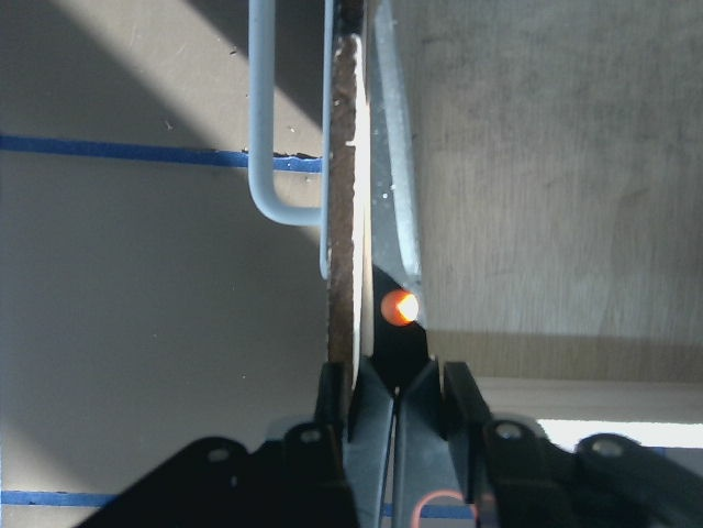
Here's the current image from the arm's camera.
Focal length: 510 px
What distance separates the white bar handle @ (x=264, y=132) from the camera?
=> 20.1cm.
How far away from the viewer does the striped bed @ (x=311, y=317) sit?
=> Not visible.
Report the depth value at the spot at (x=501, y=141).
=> 23.0cm.
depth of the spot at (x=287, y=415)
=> 35.9cm.
